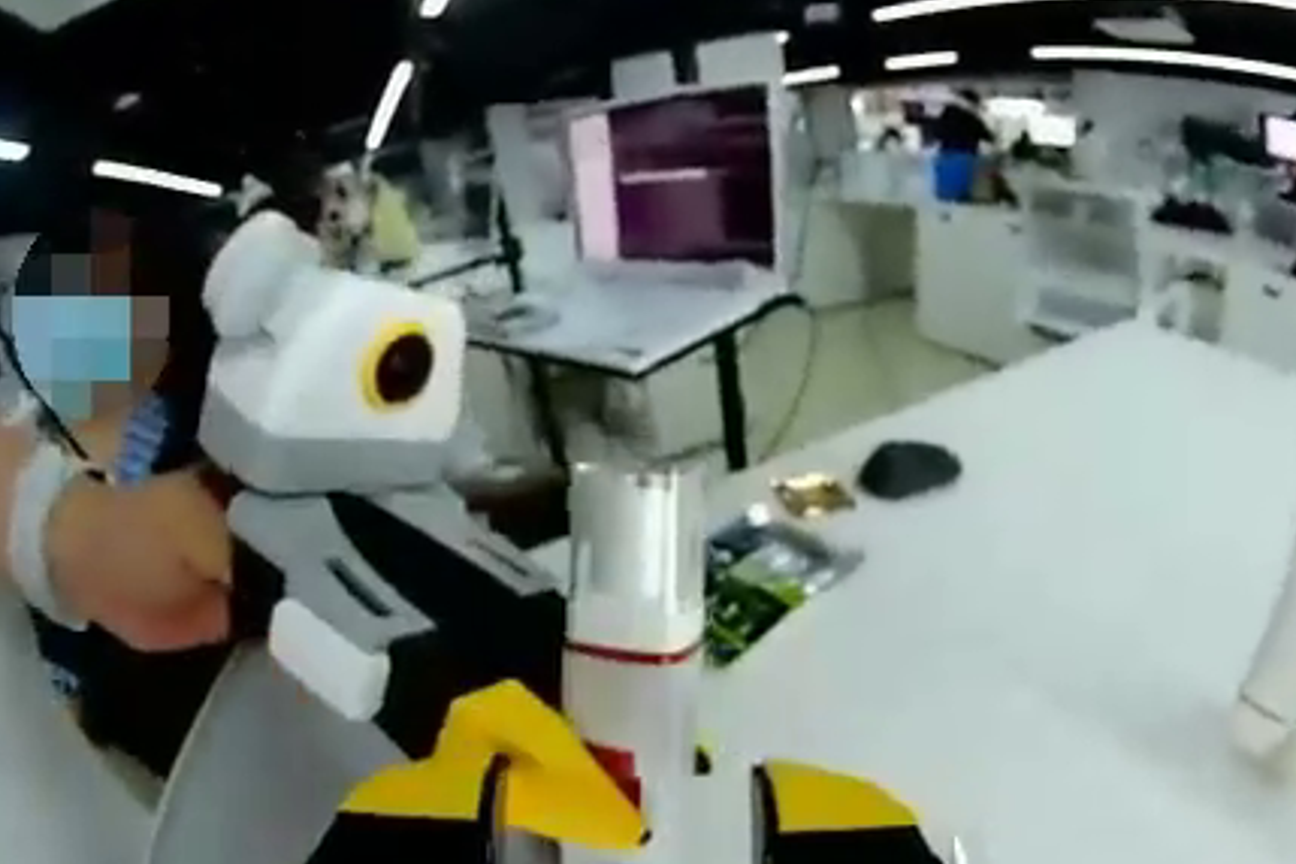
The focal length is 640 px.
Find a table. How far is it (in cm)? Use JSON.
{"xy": [1046, 620], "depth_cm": 36.2}
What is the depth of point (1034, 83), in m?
3.383
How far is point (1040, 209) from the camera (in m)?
1.628
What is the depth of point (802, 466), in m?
0.599
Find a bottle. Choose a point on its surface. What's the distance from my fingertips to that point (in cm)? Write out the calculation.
Where the fingertips would meet: at (685, 730), depth ≈ 12.8 cm
Bottle: at (626, 681), depth ≈ 13.2 cm
Ahead = object depth - fingertip depth = 13.2 - 12.8 = 0.4 cm
Right of the fingertips ≈ -1.3 cm
Down from the fingertips ≈ -1.0 cm
Straight-line distance = √(ahead² + right² + down²) = √(0.4² + (-1.3)² + (-1.0)²) = 1.7 cm
